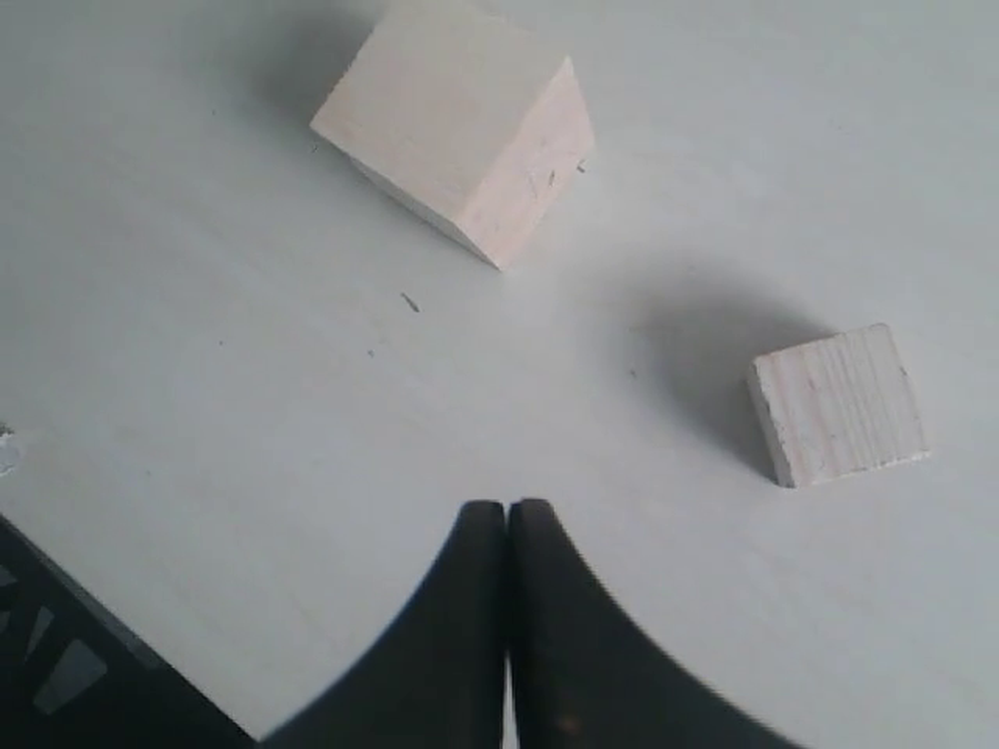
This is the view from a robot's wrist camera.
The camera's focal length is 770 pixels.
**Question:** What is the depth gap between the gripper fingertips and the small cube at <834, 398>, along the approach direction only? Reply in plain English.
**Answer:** Along where the gripper points, the separation between its tips and the small cube at <834, 398> is 157 millimeters.

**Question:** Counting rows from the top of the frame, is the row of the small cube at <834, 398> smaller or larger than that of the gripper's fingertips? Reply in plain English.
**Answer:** The row number is smaller for the small cube at <834, 398>.

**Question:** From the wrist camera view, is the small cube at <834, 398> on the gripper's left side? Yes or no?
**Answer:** No.

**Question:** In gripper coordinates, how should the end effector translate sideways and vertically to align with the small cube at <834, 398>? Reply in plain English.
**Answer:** In the gripper frame, pointing the fingers straight at the small cube at <834, 398> calls for a shift of 124 millimeters right and 44 millimeters down.

